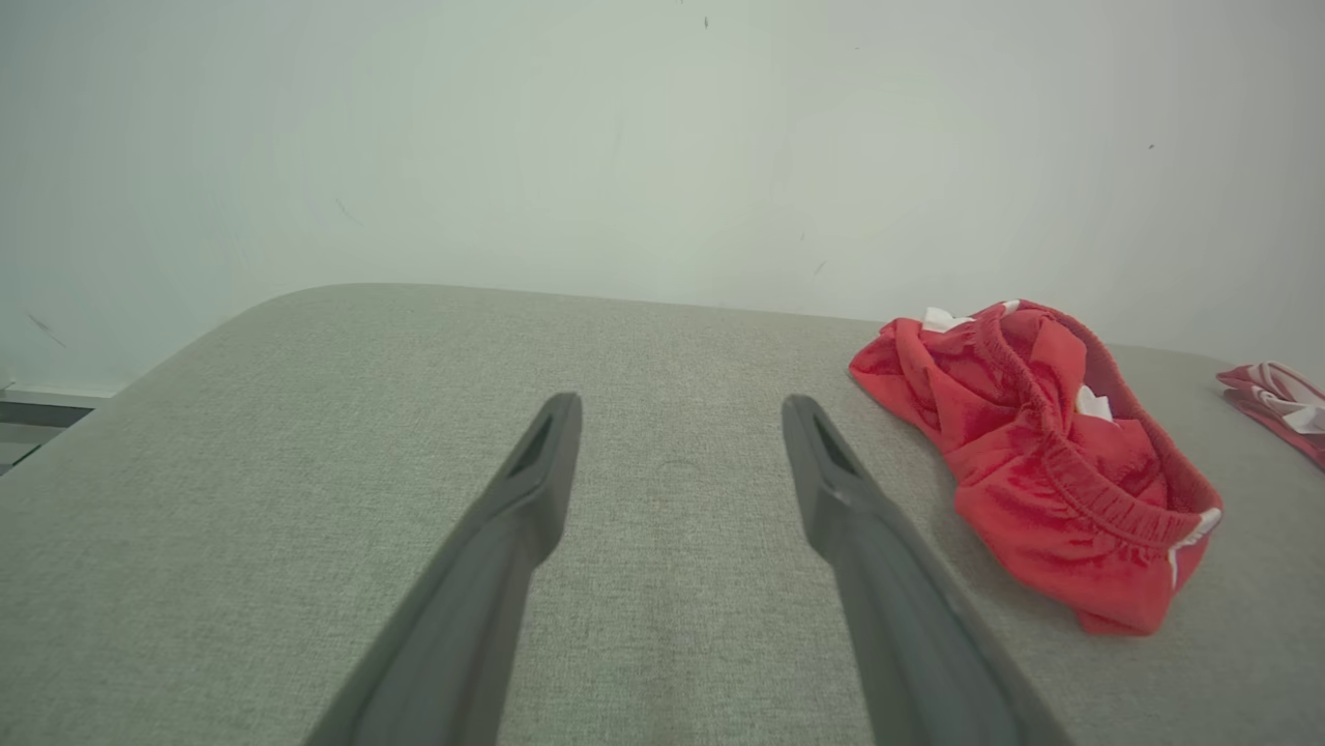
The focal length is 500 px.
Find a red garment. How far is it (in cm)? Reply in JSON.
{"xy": [1088, 504], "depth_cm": 20.7}
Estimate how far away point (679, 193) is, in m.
0.604
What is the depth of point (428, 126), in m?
0.555
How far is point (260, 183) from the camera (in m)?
0.573
